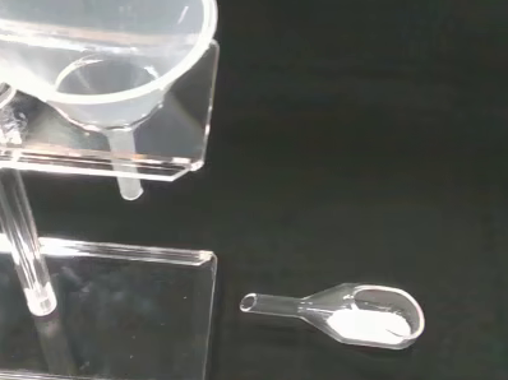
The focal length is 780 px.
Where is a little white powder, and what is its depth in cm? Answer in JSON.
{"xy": [354, 316], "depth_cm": 45.8}
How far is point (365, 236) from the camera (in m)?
0.505
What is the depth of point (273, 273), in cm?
48.5
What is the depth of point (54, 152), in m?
0.303
